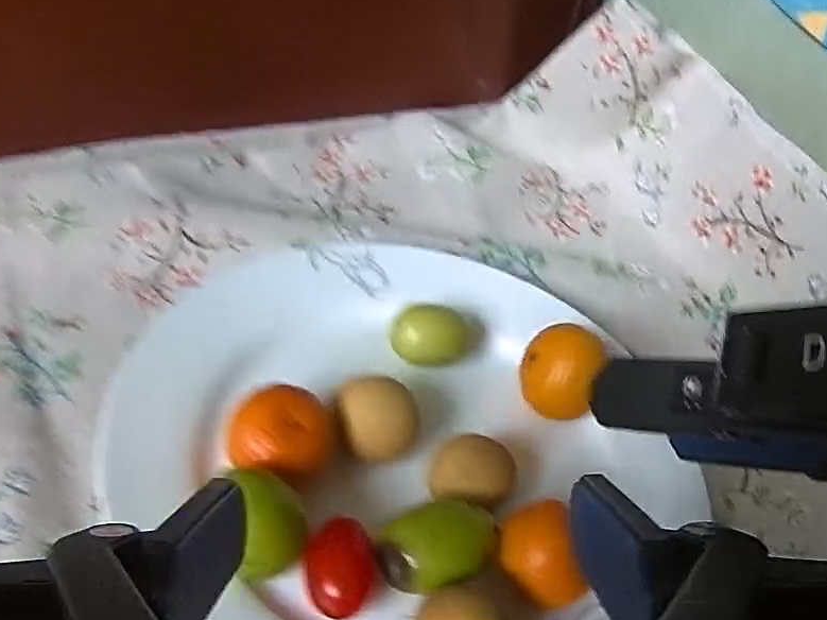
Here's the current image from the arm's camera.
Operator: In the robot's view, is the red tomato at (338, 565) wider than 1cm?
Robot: yes
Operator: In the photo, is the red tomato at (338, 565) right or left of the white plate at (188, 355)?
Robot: right
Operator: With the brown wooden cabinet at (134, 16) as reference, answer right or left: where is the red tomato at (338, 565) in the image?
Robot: right
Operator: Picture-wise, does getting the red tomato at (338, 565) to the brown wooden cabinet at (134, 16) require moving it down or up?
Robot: up
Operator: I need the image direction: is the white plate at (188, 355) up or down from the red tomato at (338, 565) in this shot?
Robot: up
